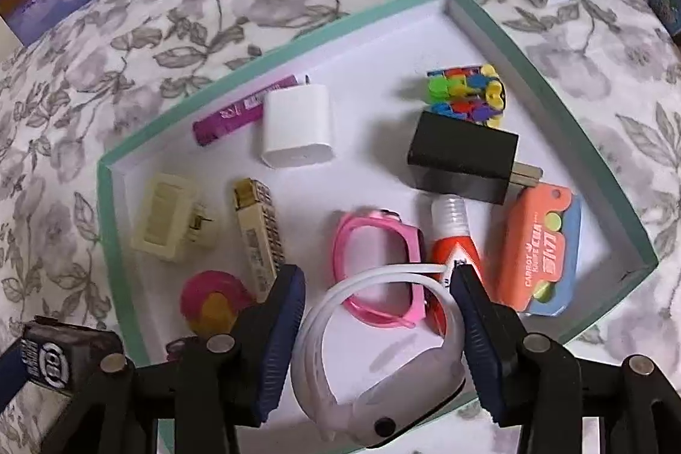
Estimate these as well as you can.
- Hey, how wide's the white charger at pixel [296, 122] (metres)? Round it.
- 0.04 metres
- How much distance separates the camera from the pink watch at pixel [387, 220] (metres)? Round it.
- 0.19 metres
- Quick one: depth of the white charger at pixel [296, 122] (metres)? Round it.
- 0.21 metres
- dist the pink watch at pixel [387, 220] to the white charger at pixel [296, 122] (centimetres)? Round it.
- 7 centimetres
